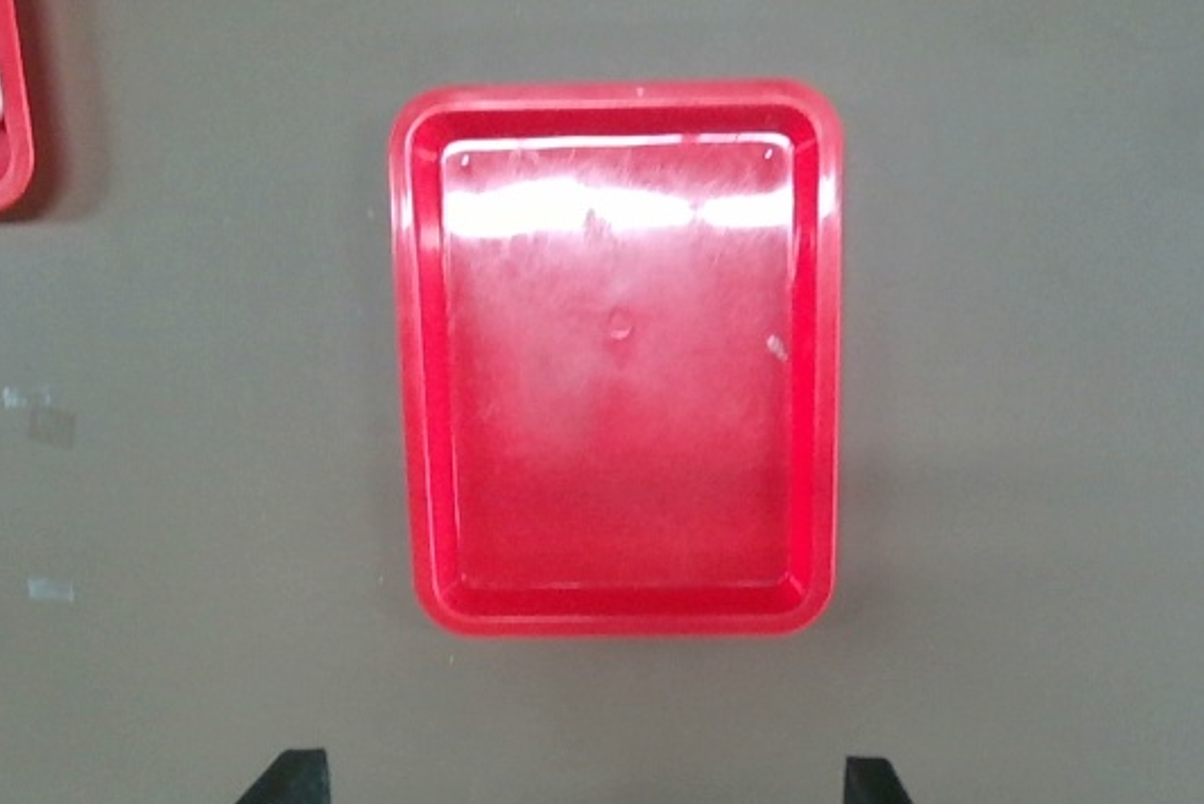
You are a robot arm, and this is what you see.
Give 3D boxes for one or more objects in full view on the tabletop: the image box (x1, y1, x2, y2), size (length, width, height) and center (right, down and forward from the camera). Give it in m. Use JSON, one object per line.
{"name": "red plastic tray", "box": [389, 82, 842, 634], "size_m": [0.328, 0.262, 0.032], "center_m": [0.012, -0.020, 0.545]}

